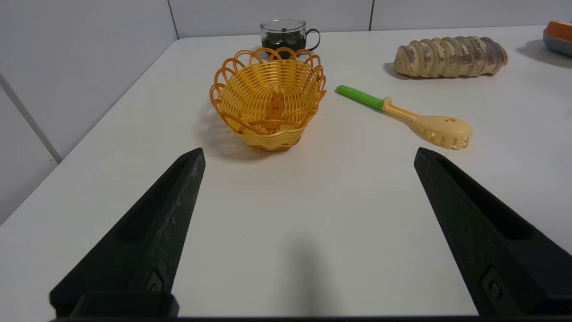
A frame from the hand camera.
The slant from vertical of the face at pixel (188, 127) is 90°.
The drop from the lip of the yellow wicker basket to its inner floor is 39 millimetres.
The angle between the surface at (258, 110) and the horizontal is 12°.
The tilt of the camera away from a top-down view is 50°.
